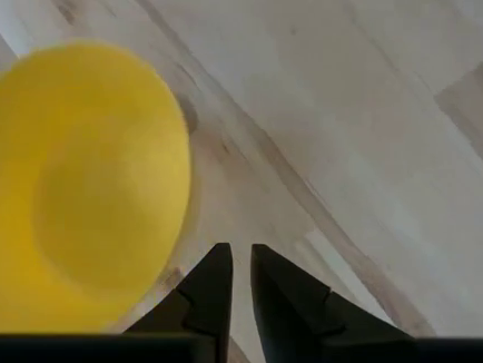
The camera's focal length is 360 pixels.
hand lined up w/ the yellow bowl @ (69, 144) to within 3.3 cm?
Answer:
No
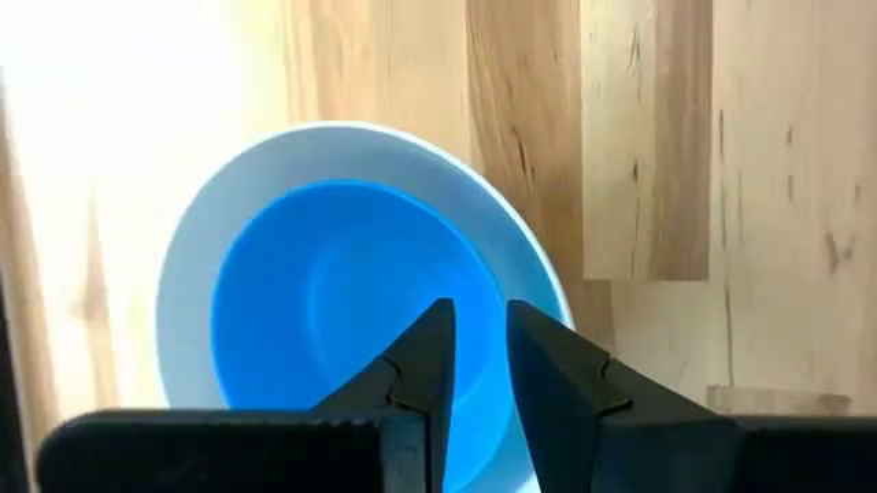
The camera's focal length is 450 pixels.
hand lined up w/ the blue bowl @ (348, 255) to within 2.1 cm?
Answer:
No
